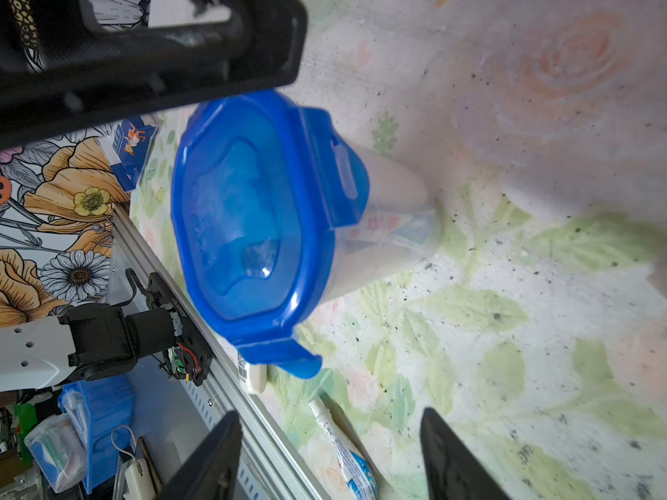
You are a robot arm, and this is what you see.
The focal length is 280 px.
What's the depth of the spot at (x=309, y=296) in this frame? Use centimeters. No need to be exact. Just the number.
8
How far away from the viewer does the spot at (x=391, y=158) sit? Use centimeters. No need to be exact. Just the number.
22
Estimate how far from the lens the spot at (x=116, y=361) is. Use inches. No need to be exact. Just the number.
14
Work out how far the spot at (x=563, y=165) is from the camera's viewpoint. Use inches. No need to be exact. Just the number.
6
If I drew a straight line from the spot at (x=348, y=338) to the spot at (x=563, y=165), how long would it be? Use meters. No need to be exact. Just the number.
0.19
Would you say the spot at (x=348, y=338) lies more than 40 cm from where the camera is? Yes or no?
No
